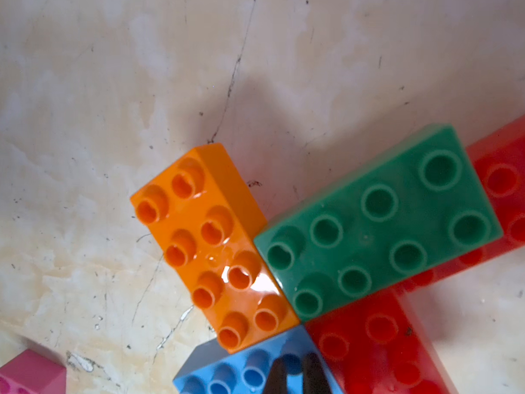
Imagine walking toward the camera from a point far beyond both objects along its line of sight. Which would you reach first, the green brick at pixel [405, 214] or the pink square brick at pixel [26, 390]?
the pink square brick
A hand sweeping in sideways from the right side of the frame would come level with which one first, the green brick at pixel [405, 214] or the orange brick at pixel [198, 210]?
the green brick
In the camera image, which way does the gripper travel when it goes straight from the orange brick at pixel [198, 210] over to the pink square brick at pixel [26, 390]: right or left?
left
